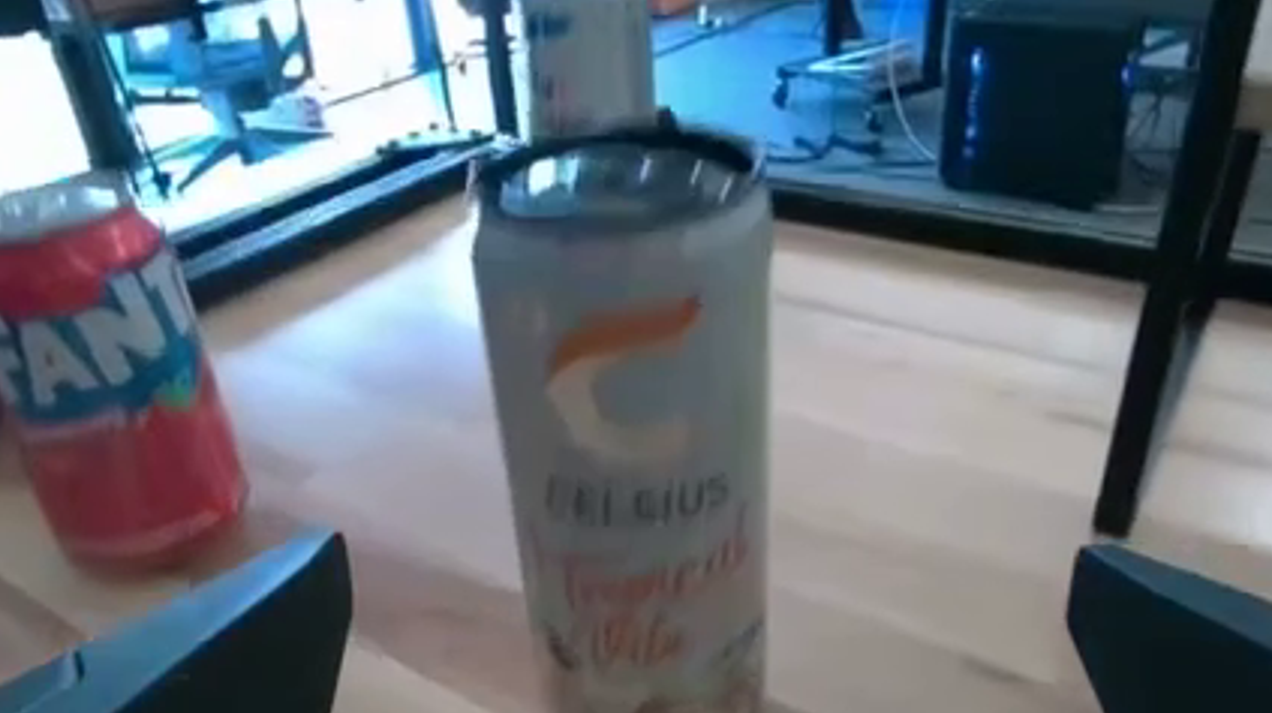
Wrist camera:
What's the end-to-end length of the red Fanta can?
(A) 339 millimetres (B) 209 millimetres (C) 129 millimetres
(C)
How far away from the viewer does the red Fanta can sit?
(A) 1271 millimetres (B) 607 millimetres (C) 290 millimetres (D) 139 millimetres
(C)
